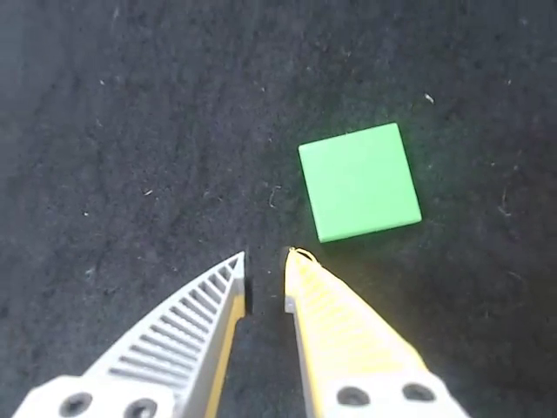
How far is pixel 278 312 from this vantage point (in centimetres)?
14.2

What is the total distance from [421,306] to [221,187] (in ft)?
0.271

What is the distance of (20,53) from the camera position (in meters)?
0.172

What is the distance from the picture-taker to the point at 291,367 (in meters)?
0.139

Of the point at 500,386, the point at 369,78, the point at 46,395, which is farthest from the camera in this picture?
the point at 369,78

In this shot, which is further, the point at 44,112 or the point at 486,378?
the point at 44,112

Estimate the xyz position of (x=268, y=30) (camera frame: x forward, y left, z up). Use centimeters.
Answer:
(15.7, 0.0, 6.8)

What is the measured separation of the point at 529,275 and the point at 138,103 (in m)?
0.156

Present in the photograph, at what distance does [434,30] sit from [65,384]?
158mm

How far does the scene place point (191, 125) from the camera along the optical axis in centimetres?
15.6

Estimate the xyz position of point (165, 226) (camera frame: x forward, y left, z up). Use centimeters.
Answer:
(15.2, 4.0, -0.9)

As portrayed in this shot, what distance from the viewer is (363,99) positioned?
0.485ft

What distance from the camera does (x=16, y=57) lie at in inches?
6.76

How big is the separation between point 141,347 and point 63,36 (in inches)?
5.70

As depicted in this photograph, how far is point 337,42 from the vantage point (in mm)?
153

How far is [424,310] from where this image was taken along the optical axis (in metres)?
0.135

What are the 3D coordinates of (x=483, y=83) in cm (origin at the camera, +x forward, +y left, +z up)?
(14.3, -7.7, 4.3)

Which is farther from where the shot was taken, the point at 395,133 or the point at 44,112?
the point at 44,112

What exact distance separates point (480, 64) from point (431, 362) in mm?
106

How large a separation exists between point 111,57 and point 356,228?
12.2 centimetres

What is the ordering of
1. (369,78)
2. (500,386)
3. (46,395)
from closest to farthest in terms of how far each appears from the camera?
(46,395) < (500,386) < (369,78)

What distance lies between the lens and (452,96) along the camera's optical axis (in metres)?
0.144

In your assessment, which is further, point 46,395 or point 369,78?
point 369,78
